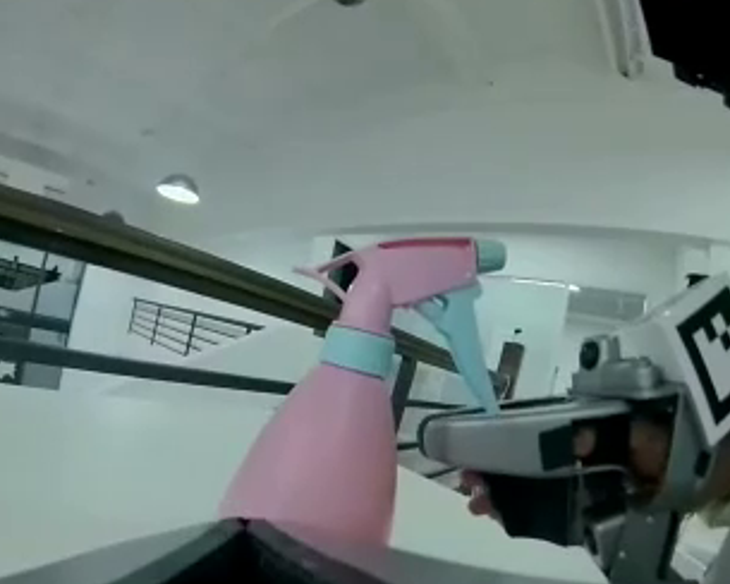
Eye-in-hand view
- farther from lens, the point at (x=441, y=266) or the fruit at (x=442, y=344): can't see any fruit
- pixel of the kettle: kettle not visible
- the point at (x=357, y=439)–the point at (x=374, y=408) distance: 0.6 inches
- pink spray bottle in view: yes
